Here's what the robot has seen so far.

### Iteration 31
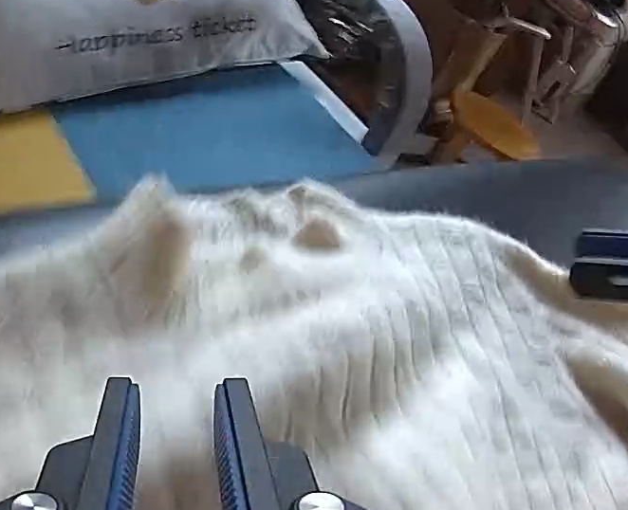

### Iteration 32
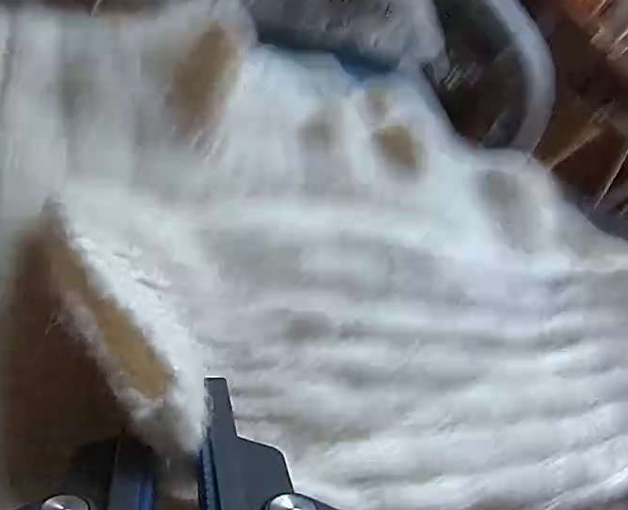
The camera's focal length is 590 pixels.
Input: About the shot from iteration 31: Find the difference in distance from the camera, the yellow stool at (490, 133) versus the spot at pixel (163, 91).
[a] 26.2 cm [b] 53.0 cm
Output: b
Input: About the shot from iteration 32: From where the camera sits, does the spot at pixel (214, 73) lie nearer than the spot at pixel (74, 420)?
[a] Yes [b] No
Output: b
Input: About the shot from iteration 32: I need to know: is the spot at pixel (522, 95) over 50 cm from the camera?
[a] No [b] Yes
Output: b
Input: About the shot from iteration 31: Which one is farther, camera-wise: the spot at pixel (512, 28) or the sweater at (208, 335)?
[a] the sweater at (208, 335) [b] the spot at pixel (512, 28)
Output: b
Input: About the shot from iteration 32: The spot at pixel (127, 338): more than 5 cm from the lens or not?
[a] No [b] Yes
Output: b
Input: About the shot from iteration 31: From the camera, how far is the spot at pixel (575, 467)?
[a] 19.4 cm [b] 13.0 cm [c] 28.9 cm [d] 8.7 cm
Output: c
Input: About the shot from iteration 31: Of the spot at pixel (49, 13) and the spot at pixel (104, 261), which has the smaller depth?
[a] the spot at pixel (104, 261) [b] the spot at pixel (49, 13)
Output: a
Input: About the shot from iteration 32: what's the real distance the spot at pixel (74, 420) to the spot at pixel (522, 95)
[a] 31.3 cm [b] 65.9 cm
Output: b
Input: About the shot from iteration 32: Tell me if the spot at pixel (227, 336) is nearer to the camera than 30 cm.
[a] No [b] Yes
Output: b
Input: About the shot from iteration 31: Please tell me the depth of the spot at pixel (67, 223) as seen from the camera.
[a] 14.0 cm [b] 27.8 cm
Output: b
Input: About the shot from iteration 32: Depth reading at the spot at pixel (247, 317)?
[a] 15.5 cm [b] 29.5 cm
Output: a
